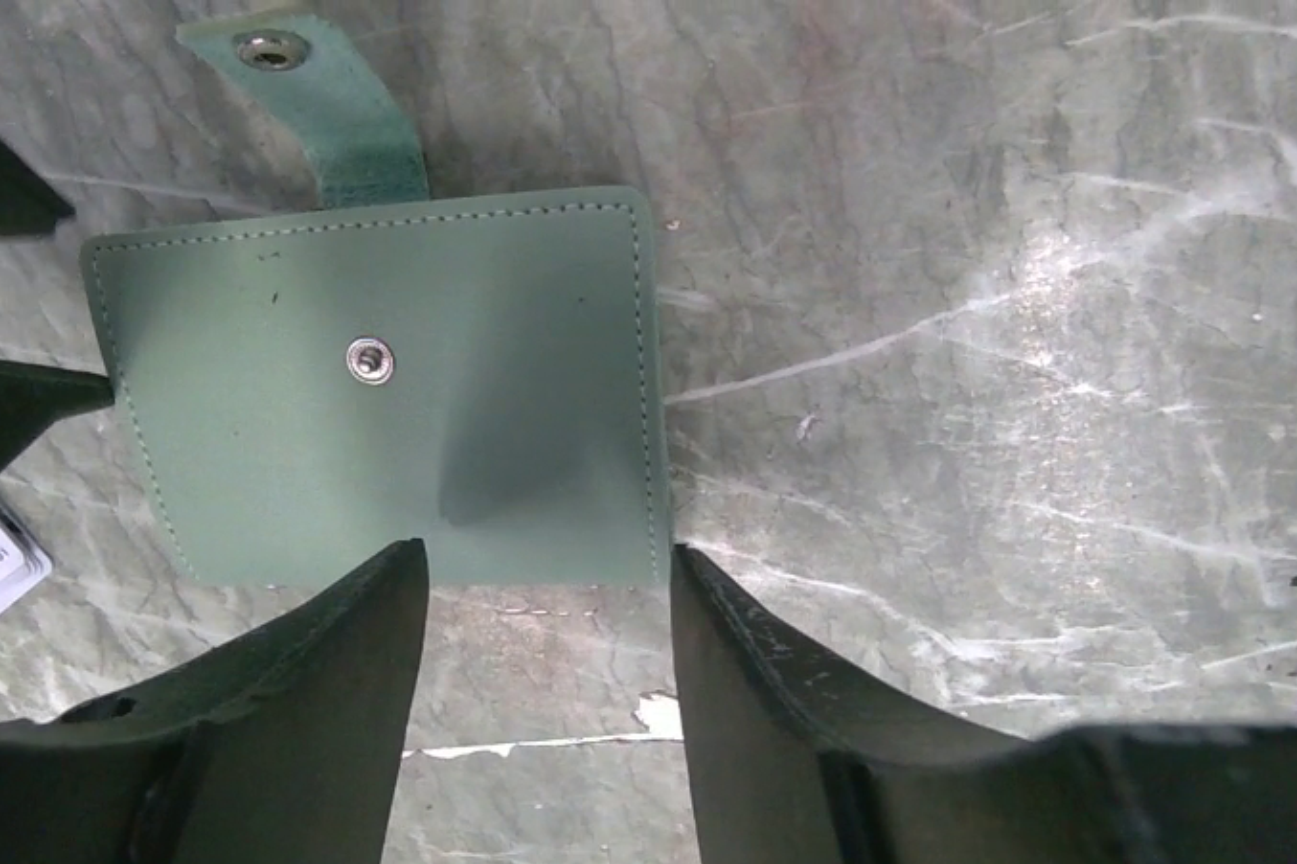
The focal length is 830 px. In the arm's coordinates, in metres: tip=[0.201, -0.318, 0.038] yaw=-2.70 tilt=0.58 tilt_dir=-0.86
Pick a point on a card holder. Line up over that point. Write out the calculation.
Card holder: pixel (386, 384)
Going straight down, the gripper lands at: (558, 539)
Offset right in the image ≈ -0.032 m
Offset up in the image ≈ 0.029 m
Image right, in the arm's axes = (cos(yaw), sin(yaw)) = (cos(-2.70), sin(-2.70)) = (-0.904, -0.427)
Image up, in the arm's axes = (-sin(yaw), cos(yaw)) = (0.427, -0.904)
Move = offset right × image right + offset up × image up = -0.032 × (-0.904, -0.427) + 0.029 × (0.427, -0.904) = (0.041, -0.013) m
Target = tip + move = (0.201, -0.318) + (0.041, -0.013) = (0.242, -0.331) m
Length of the move = √(0.041² + (-0.013)²) = 0.043 m
Lined up before moving (within 0.02 m)? 0.043 ≥ 0.02, so no
